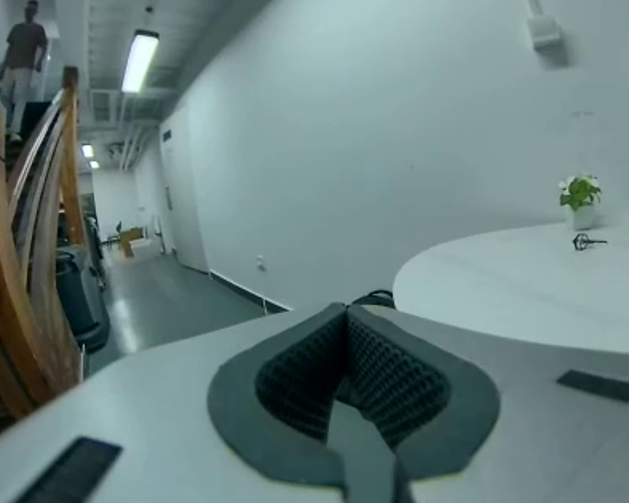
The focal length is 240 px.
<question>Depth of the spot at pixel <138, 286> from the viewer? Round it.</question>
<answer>2.8 meters</answer>
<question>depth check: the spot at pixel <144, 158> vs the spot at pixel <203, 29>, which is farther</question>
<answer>the spot at pixel <144, 158></answer>
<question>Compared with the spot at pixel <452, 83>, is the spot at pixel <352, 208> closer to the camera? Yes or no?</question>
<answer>no</answer>
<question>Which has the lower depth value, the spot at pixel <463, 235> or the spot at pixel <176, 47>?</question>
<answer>the spot at pixel <463, 235></answer>
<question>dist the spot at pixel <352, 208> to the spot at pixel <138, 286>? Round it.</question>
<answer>2.9 meters</answer>
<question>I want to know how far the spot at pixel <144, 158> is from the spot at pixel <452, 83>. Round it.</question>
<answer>5.1 meters</answer>
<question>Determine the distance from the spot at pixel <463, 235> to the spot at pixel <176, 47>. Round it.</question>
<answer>3.0 meters</answer>
